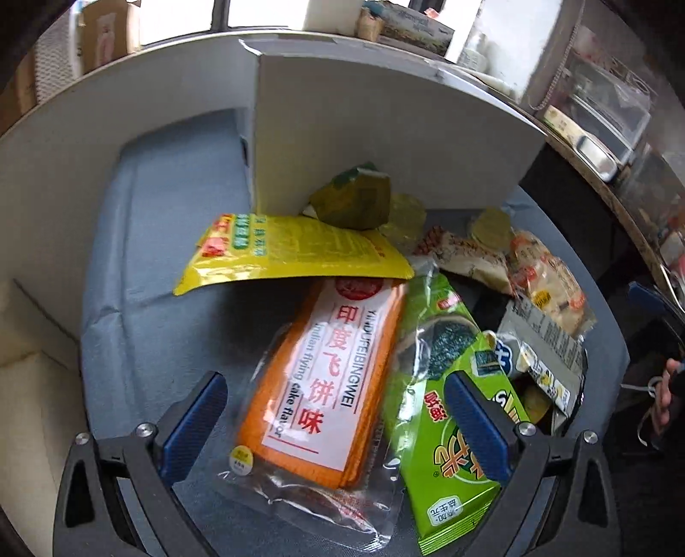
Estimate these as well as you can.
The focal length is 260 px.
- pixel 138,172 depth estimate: 8 in.
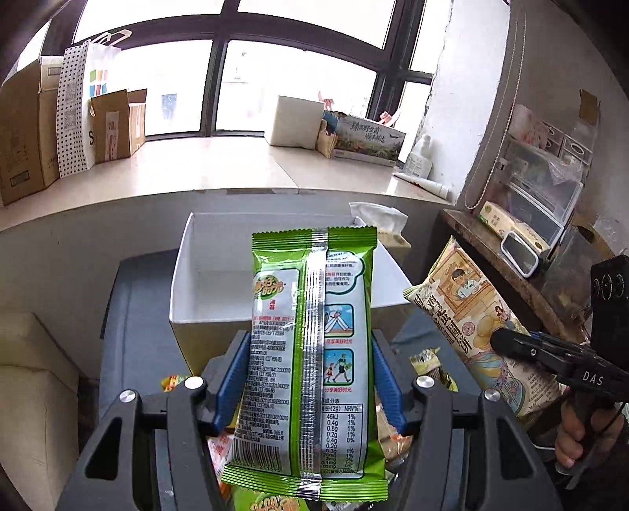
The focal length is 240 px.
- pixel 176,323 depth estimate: 7 in.
